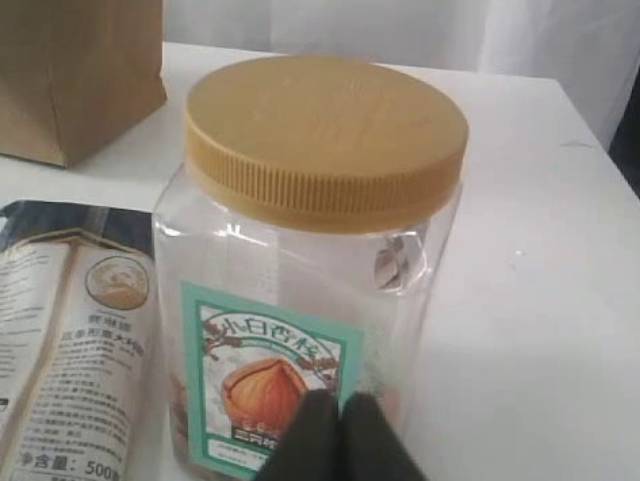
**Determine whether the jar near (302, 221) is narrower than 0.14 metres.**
yep

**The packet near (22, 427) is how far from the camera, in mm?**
The packet near (22, 427) sits about 259 millimetres away.

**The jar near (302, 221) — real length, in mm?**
163 millimetres, roughly.

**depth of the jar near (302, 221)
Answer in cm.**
About 17.7 centimetres.

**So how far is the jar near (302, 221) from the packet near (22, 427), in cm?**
15.8 centimetres or so.

